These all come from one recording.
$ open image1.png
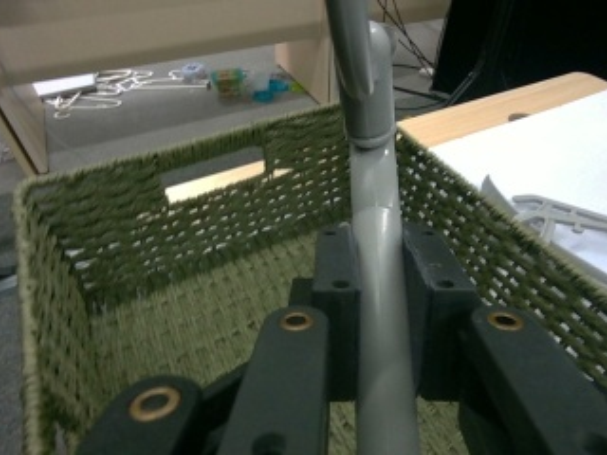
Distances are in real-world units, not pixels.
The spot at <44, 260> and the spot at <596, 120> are 652 millimetres apart.
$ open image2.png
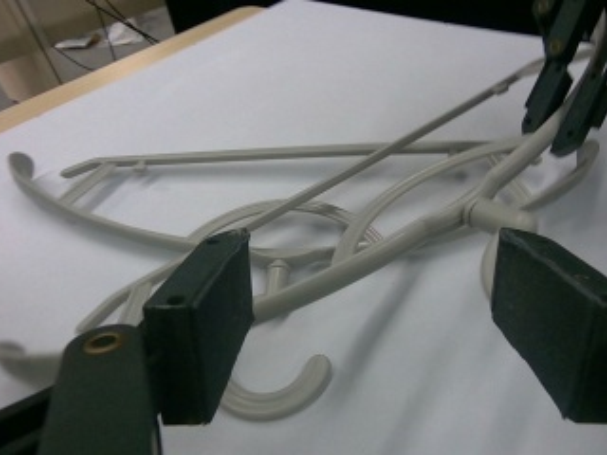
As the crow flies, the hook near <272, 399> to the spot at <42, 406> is 137 millimetres.
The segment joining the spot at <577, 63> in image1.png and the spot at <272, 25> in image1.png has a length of 1066 millimetres.
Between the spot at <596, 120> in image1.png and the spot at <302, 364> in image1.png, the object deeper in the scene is the spot at <596, 120> in image1.png.
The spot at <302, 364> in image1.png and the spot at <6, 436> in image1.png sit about 1059 millimetres from each other.
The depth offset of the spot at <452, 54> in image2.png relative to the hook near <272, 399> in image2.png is 257 millimetres.
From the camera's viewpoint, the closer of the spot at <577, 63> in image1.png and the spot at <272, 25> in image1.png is the spot at <577, 63> in image1.png.
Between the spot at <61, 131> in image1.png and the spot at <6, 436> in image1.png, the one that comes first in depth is the spot at <6, 436> in image1.png.
